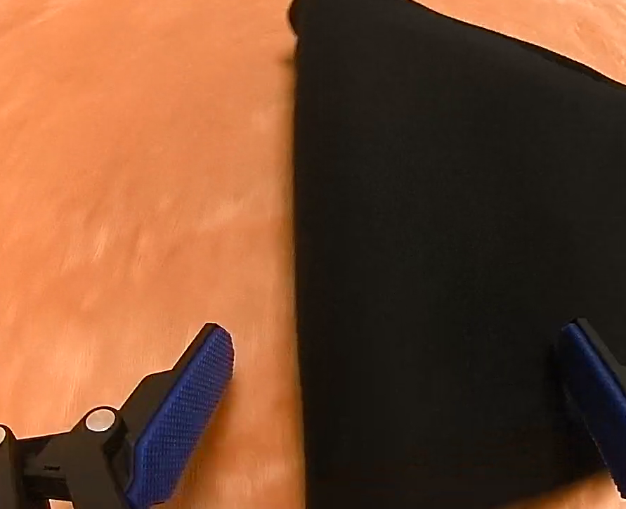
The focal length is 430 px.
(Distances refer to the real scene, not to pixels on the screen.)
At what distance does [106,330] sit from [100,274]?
0.82 inches

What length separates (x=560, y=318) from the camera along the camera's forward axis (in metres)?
0.126

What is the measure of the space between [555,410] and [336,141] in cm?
11.5

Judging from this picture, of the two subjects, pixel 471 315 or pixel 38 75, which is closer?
pixel 471 315

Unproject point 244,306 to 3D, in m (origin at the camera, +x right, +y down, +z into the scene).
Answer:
(-0.024, 0.018, 0.150)

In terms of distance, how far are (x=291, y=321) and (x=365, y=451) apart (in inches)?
2.15

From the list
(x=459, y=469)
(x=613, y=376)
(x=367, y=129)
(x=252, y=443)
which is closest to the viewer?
(x=613, y=376)

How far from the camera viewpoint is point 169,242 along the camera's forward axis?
0.157 m

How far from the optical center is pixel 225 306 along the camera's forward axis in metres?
0.149

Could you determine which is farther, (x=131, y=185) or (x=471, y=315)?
(x=131, y=185)

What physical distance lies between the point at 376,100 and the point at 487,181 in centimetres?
5.1

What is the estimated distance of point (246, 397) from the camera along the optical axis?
0.444 feet

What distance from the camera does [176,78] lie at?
19.4cm

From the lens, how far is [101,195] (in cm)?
16.0

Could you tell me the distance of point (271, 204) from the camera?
0.171 m

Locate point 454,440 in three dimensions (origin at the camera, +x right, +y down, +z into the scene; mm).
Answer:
(37, 53, 110)

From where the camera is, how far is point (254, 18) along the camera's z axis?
0.225 m
